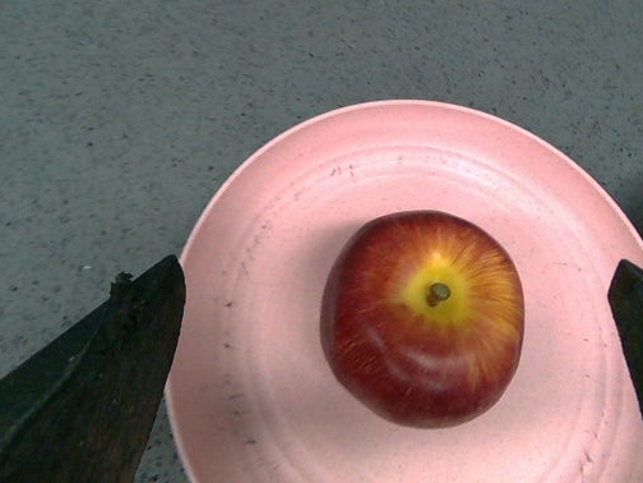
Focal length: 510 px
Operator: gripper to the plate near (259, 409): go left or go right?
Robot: left
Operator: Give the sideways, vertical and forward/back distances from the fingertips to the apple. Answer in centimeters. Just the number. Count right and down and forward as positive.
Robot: (1.6, 5.4, 4.8)
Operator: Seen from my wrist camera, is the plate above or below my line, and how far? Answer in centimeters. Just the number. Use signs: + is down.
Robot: 12.2
